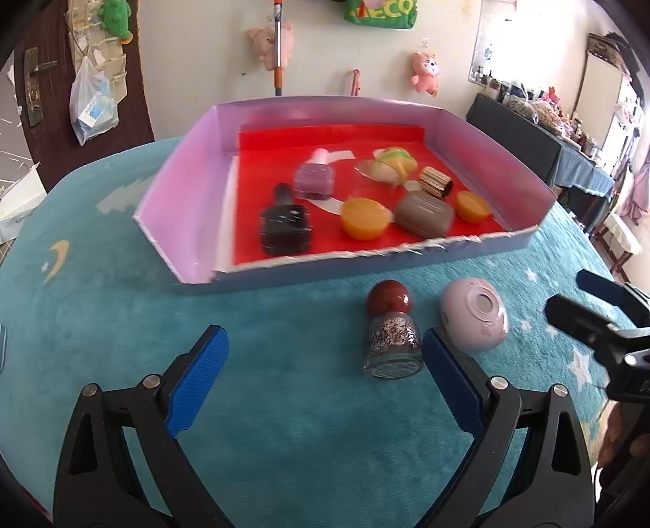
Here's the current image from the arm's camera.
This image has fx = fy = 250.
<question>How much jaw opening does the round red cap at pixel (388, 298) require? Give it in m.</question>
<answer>Just about 0.026 meters.</answer>
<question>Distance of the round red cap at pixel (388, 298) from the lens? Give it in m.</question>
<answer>About 0.137 meters.</answer>
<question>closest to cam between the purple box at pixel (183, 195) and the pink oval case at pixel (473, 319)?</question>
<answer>The closer one is the pink oval case.</answer>
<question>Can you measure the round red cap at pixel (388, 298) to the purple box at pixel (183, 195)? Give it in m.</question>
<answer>It comes to 0.154 meters.</answer>
